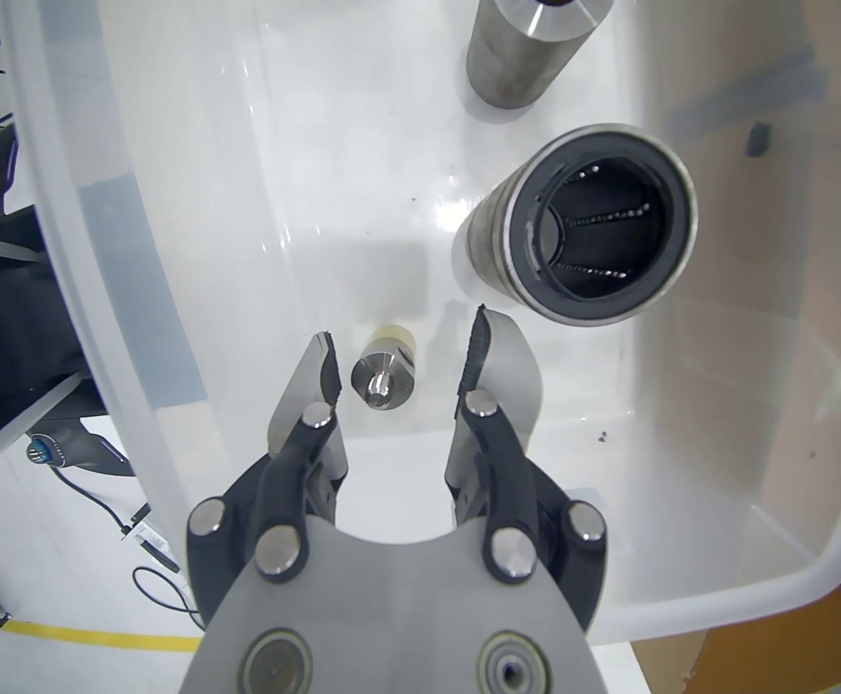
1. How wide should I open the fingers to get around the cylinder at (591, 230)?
Approximately 52 mm.
